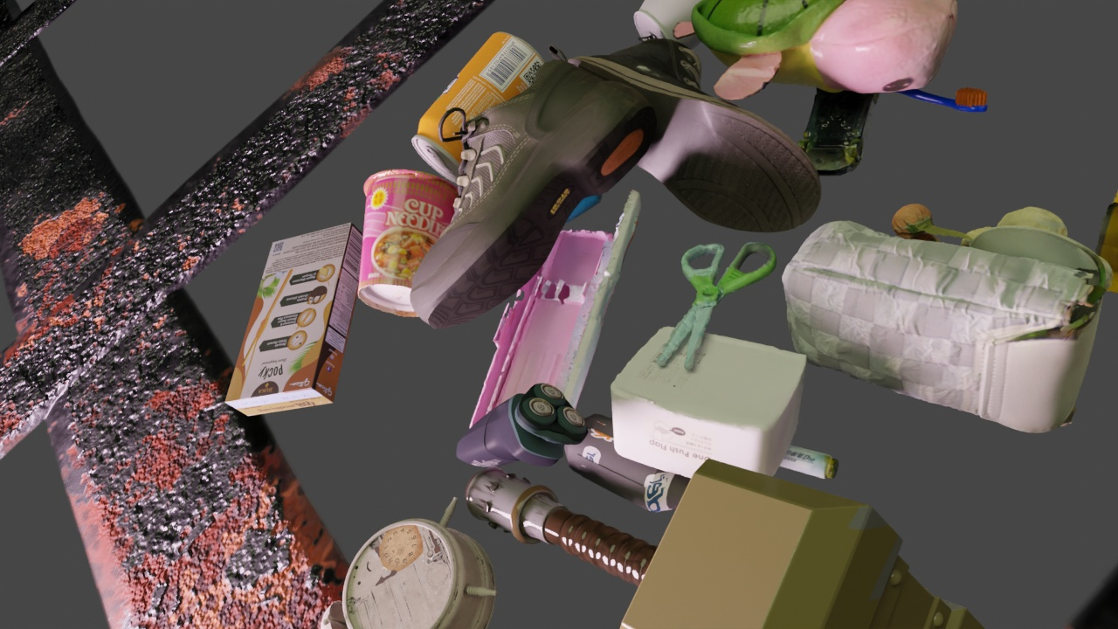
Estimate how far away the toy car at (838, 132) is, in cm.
63.7
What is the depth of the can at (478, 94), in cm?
79.6
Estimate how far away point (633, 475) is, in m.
0.526
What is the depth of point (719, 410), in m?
0.490
